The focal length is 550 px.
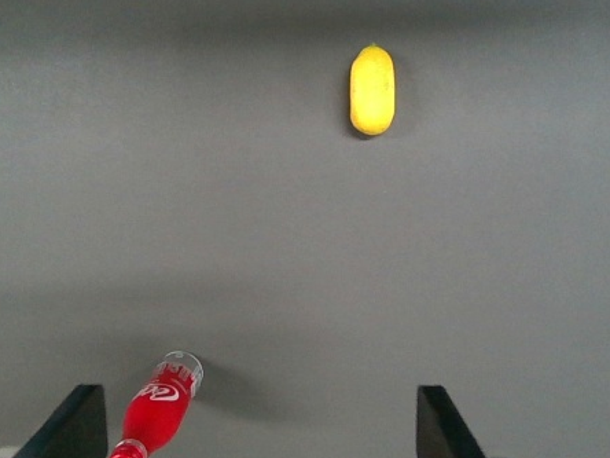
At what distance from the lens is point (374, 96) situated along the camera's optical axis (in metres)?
0.50

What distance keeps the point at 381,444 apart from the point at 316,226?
262 millimetres

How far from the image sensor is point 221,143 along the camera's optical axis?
56.5cm

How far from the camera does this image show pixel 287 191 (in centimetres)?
57.5

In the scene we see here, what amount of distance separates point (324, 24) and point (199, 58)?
0.432 feet

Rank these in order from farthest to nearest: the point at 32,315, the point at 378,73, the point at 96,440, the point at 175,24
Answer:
1. the point at 32,315
2. the point at 175,24
3. the point at 378,73
4. the point at 96,440

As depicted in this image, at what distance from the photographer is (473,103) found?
557 mm

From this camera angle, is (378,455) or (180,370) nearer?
(180,370)

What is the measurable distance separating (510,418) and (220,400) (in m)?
0.33

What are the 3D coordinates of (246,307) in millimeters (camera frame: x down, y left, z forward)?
(86, 64, 599)

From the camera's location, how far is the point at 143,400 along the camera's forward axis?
0.51 meters

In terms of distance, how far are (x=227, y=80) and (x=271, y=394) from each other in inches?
13.62

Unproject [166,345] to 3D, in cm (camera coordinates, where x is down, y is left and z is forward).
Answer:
(13.1, 15.5, 61.1)

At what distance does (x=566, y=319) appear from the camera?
0.60m

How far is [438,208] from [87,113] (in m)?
0.38

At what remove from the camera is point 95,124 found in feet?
1.84

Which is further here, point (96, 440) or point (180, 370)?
point (180, 370)

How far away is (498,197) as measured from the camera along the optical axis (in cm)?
57.4

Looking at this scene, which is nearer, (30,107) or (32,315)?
(30,107)

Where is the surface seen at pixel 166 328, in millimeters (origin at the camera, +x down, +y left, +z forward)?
(110, 154, 606)

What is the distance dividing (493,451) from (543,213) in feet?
0.95

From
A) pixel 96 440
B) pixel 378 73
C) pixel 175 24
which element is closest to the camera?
pixel 96 440

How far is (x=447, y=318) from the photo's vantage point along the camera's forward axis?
1.971 feet
